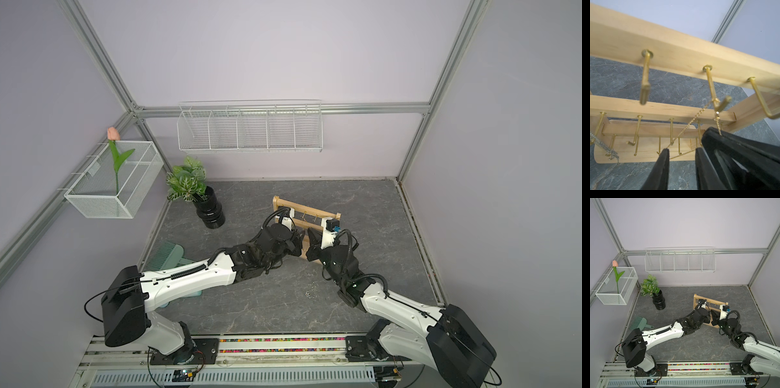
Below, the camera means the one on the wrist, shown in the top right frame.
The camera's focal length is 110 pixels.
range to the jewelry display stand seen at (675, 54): 2.6 inches
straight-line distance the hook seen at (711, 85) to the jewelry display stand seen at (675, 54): 1.1 inches
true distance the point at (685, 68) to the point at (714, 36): 28.3 inches
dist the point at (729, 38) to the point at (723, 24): 3.4 inches
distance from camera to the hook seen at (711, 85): 2.6 inches
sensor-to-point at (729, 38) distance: 25.1 inches
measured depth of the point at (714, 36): 27.0 inches
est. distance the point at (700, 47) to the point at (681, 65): 0.6 inches
